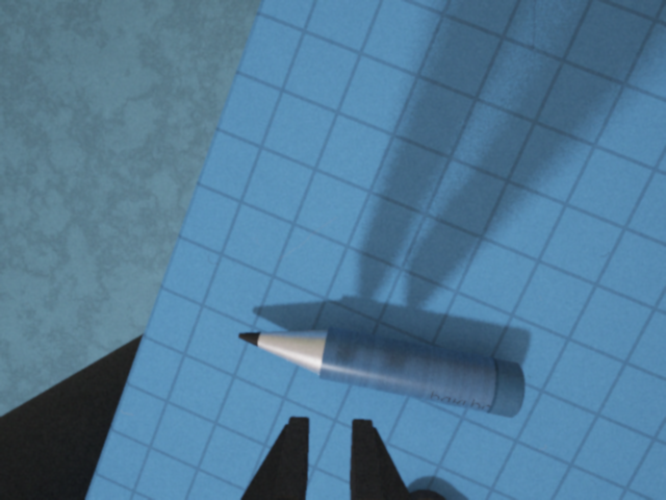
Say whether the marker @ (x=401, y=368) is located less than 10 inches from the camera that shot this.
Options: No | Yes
Yes
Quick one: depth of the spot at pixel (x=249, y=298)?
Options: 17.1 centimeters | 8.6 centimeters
17.1 centimeters
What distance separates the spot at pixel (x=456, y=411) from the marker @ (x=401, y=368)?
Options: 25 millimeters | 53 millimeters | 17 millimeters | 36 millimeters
36 millimeters
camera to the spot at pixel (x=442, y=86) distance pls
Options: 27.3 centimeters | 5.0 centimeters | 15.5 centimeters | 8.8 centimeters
15.5 centimeters
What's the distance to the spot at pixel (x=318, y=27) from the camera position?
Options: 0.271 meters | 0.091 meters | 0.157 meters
0.157 meters
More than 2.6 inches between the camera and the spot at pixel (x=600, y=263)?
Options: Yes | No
Yes
